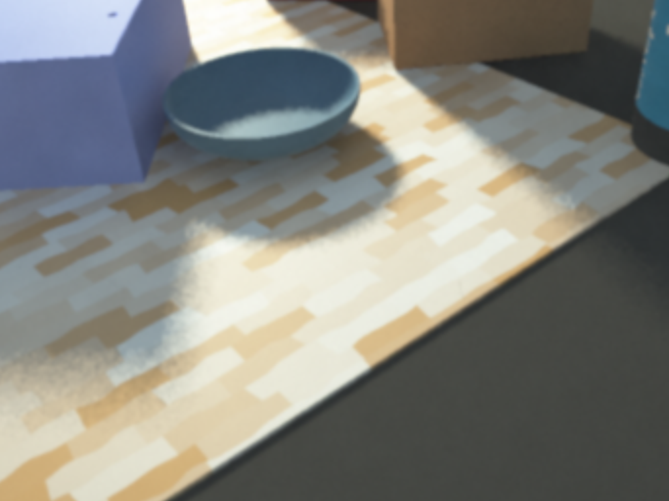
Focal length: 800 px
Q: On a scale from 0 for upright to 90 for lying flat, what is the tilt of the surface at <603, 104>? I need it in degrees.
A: ~86 deg.
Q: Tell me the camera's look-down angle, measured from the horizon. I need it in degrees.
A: ~38 deg.
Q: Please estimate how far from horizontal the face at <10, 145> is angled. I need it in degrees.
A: ~90 deg.
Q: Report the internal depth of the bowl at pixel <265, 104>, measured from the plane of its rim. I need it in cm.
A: ~1.7 cm.
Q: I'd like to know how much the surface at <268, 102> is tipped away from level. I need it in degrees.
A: ~2 deg.
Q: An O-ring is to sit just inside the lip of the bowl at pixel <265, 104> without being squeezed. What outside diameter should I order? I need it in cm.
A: ~8.0 cm.
